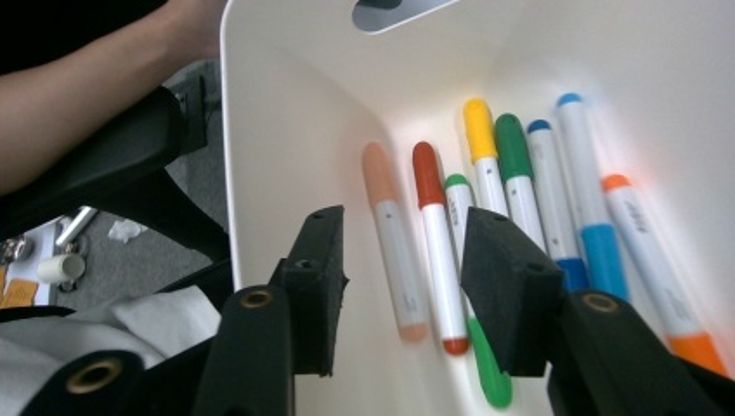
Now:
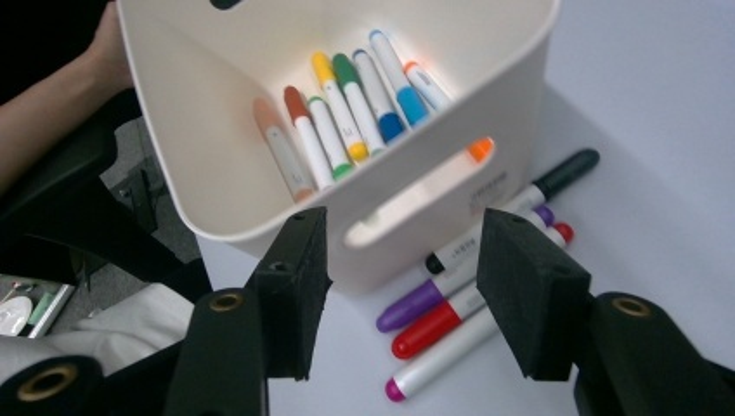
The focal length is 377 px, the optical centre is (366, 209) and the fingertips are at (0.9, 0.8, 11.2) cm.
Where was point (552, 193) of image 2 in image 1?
out of view
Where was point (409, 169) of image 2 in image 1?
out of view
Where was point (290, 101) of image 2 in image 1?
[420, 167]
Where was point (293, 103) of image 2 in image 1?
[425, 172]
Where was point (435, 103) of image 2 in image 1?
[650, 274]
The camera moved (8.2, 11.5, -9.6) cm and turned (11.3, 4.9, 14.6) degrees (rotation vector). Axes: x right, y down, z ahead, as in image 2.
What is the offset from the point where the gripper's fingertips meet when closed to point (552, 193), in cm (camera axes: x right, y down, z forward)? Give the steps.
Match in image 1: out of view, so can't triangulate
Depth ~ 24.3 cm
Right of the camera = (x - centre x) * depth / focal length = (552 - 366) * 24.3 / 377 = 12.0 cm
Down from the camera = (y - centre y) * depth / focal length = (193 - 209) * 24.3 / 377 = -1.0 cm
From the fingertips = (right, down, depth) - fingertips = (12.0, -1.0, 24.3) - (0.9, 0.8, 11.2) = (11.1, -1.8, 13.1) cm
Between the fingers? no
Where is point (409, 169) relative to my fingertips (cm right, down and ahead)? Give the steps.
Match in image 1: out of view, so can't triangulate
Depth ~ 15.0 cm
Right of the camera = (x - centre x) * depth / focal length = (409 - 366) * 15.0 / 377 = 1.7 cm
Down from the camera = (y - centre y) * depth / focal length = (169 - 209) * 15.0 / 377 = -1.6 cm
From the fingertips = (right, down, depth) - fingertips = (1.7, -1.6, 15.0) - (0.9, 0.8, 11.2) = (0.8, -2.4, 3.8) cm
Between the fingers? no
